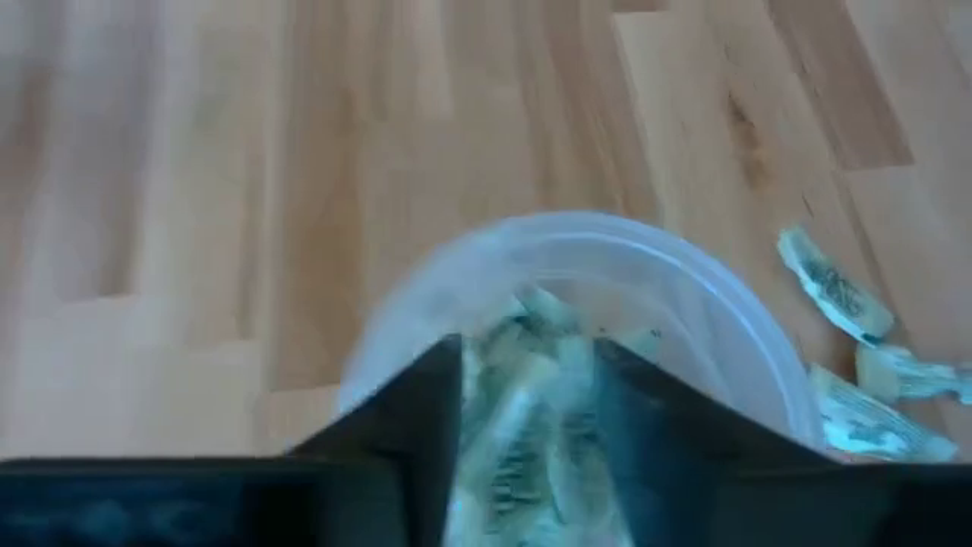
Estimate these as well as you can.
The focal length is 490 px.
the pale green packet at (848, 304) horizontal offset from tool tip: Right 14 centimeters
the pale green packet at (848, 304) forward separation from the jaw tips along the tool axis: 9 centimeters
